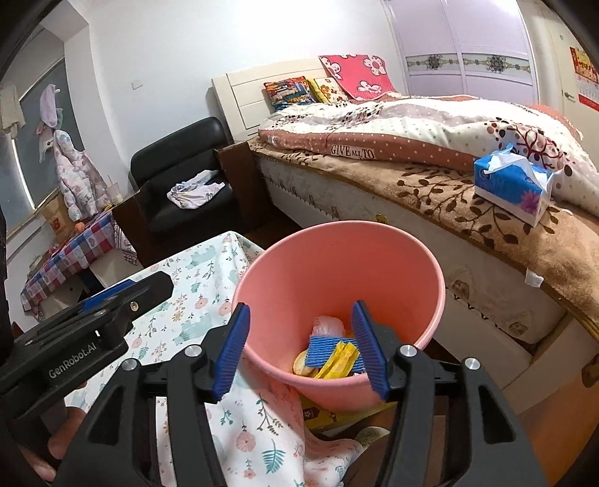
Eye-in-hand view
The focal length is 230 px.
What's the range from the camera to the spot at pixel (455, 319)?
42.2 cm
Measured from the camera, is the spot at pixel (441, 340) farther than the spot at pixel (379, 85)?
no
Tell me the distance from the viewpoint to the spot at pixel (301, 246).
32.1 cm
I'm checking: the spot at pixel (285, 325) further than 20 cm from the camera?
yes
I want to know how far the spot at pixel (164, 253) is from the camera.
122.2 cm
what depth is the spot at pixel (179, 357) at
7.0 cm
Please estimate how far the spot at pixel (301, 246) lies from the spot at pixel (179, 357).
25.8 cm
